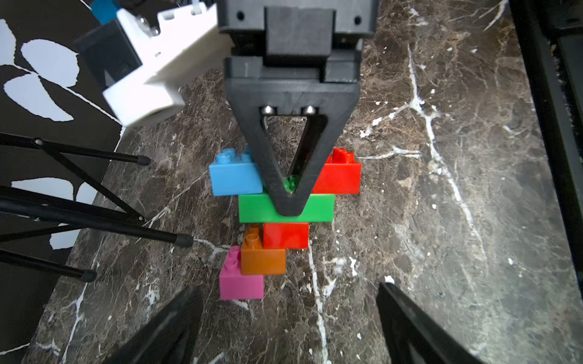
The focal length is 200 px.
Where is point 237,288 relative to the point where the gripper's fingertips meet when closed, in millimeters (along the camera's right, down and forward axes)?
(-36, 26, 54)

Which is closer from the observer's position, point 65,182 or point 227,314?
point 227,314

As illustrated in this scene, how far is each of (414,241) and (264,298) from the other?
0.184 meters

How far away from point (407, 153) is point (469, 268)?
5.00 inches

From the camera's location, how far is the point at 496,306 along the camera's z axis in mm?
183

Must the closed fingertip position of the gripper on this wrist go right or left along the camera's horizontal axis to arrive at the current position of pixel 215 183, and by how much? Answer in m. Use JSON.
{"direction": "left", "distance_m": 0.044}

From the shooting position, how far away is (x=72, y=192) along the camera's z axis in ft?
1.399

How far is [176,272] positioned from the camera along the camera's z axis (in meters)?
0.305

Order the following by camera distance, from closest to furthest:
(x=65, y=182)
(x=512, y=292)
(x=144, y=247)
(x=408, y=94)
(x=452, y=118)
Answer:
(x=512, y=292) < (x=452, y=118) < (x=408, y=94) < (x=144, y=247) < (x=65, y=182)

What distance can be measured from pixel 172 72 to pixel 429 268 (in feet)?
0.887

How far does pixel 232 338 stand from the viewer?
24.8 cm

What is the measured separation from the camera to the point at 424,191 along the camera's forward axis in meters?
0.233

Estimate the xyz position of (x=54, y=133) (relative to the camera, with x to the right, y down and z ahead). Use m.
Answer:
(-0.458, -0.080, 0.403)

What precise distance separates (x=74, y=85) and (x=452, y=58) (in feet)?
2.220

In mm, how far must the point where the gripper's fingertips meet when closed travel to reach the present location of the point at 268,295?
179

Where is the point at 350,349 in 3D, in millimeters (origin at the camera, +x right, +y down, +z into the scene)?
(65, 165, 207)

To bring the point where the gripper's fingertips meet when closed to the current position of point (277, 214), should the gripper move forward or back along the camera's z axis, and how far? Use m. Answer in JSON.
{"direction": "forward", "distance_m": 0.040}

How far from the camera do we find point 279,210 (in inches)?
5.13

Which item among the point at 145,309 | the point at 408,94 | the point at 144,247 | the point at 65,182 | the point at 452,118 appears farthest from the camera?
the point at 65,182

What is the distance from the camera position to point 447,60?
27.6 cm

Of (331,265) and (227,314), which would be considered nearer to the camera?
(331,265)

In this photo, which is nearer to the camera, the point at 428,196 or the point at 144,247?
the point at 428,196

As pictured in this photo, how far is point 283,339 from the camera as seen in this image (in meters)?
0.229

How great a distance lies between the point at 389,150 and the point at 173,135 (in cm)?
39.9

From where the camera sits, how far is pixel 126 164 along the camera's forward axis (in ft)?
1.437

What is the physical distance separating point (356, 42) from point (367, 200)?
0.620ft

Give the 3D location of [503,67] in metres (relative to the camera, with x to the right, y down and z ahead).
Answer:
(0.267, -0.125, 0.249)
